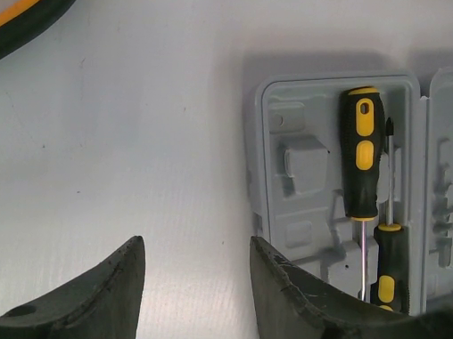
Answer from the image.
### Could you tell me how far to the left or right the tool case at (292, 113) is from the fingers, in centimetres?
6.0 cm right

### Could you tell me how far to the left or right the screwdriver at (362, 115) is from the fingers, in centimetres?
10.2 cm right

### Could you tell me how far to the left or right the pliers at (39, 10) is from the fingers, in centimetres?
7.1 cm left

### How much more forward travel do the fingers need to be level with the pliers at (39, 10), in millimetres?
Roughly 86 mm

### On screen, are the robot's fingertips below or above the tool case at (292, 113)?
Below

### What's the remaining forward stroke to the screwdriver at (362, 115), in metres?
Roughly 0.095 m

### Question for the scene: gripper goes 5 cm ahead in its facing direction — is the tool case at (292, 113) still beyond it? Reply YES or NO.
YES

